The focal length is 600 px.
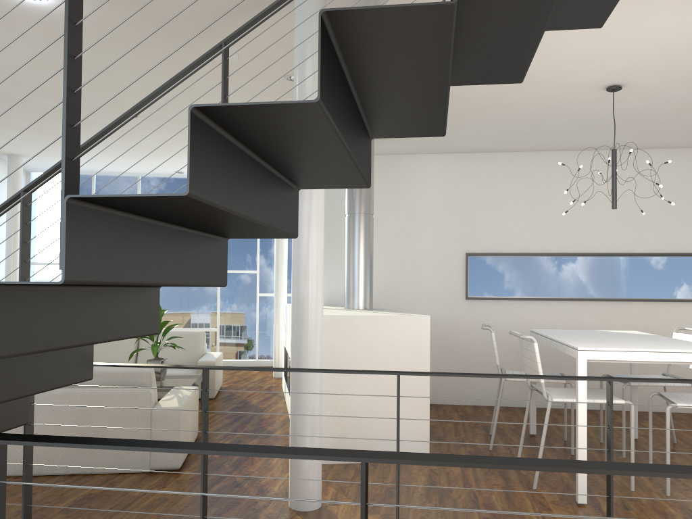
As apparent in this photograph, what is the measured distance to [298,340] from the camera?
270cm

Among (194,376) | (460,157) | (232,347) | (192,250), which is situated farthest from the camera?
(232,347)

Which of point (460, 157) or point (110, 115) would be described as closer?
point (110, 115)

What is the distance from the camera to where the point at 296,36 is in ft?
9.05

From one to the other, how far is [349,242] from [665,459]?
2.49 meters

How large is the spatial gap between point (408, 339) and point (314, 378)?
0.94m

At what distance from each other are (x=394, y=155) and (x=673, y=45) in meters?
2.68

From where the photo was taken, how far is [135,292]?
6.28ft

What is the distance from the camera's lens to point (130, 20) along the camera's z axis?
3172 millimetres

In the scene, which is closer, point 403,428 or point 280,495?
point 280,495

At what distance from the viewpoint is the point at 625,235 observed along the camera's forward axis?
5050 millimetres

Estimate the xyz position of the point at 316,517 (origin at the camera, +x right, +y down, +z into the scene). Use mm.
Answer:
(-127, 1051, 2593)

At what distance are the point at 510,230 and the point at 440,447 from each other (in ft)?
7.17

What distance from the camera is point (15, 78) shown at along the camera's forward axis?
13.3ft

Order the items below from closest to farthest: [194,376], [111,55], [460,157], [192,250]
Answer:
1. [192,250]
2. [111,55]
3. [194,376]
4. [460,157]

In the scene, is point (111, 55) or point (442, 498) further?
point (111, 55)

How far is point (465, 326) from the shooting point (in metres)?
5.21

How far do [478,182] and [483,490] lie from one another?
299 centimetres

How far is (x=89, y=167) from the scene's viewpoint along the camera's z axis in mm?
7073

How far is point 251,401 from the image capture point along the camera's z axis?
207 inches

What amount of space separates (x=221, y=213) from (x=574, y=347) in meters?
2.08

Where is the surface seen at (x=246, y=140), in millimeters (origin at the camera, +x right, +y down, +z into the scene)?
(-227, -308, 1365)

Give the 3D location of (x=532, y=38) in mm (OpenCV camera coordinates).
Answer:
(495, -628, 1587)
